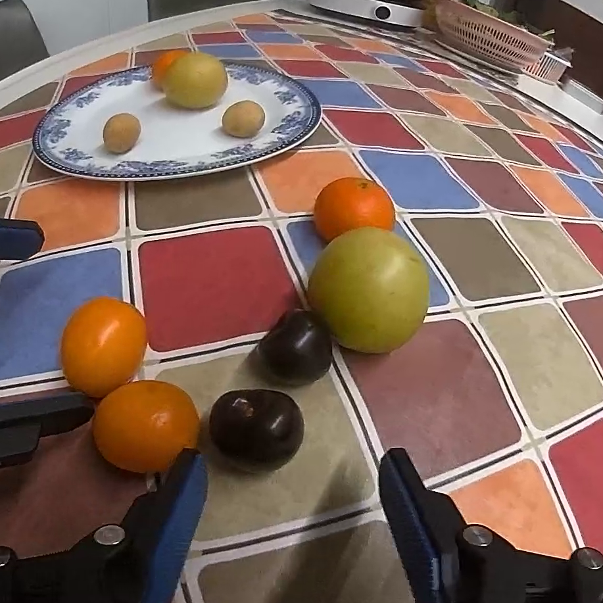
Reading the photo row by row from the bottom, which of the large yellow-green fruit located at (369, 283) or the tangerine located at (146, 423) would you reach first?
the tangerine
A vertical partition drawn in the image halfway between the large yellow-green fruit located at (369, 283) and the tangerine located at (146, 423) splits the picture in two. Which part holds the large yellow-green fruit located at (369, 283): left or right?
right
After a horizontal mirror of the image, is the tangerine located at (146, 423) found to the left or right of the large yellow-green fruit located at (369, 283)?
right
